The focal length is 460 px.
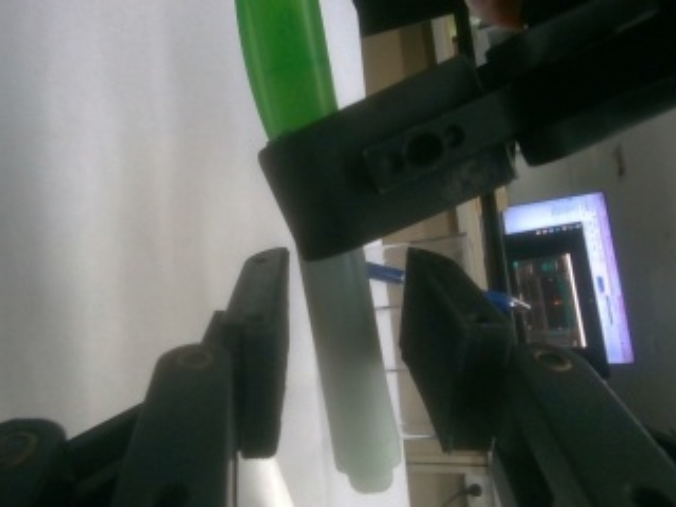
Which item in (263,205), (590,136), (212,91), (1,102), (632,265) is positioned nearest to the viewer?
(590,136)

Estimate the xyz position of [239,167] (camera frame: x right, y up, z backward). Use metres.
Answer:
(-0.050, 0.043, -0.229)

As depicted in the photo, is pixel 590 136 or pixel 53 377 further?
pixel 53 377

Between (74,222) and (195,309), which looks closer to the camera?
(74,222)

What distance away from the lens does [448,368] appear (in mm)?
80

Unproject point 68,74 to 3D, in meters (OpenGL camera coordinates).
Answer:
(-0.083, 0.055, -0.134)

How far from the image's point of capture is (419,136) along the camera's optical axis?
0.079m

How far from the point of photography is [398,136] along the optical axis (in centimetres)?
7.9

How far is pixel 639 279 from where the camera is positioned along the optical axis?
12.977 feet

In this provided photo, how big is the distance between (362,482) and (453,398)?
45 mm

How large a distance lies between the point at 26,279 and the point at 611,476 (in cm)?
12.8

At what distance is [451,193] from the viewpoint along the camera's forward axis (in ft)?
0.271

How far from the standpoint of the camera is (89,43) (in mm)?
144

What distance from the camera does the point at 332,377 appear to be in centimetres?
10.3

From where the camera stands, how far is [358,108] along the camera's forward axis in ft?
0.264

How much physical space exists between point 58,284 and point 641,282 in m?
4.611

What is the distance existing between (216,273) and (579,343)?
219.6 centimetres

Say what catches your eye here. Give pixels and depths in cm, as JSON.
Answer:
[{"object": "green marker", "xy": [349, 370], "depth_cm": 10.1}]
